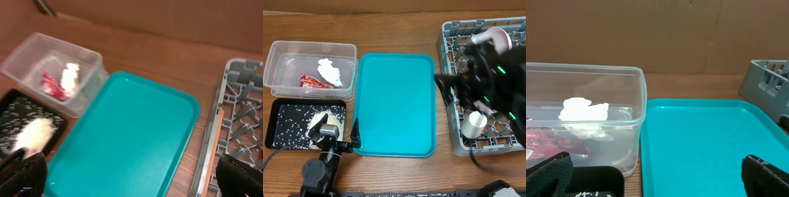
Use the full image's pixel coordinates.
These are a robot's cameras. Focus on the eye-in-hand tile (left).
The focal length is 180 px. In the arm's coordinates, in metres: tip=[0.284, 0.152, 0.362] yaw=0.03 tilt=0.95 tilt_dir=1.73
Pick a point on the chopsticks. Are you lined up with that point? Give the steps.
Chopsticks: pixel (214, 147)
Where the gripper would land if it went straight down: (159, 189)
Error right in the picture ≈ 0.120 m
Error up in the picture ≈ 0.071 m
Picture right, in the arm's axes = (cos(yaw), sin(yaw)) = (cos(0.03), sin(0.03)) = (1.000, 0.030)
Picture up, in the arm's axes = (-sin(yaw), cos(yaw)) = (-0.030, 1.000)
Move = error right × picture right + error up × picture up = 0.120 × (1.000, 0.030) + 0.071 × (-0.030, 1.000) = (0.118, 0.075) m
Target = tip + move = (0.284, 0.152) + (0.118, 0.075) = (0.402, 0.227) m
Length of the move = √(0.118² + 0.075²) = 0.140 m
Lined up (within 0.02 m)? 0.140 ≥ 0.02, so no
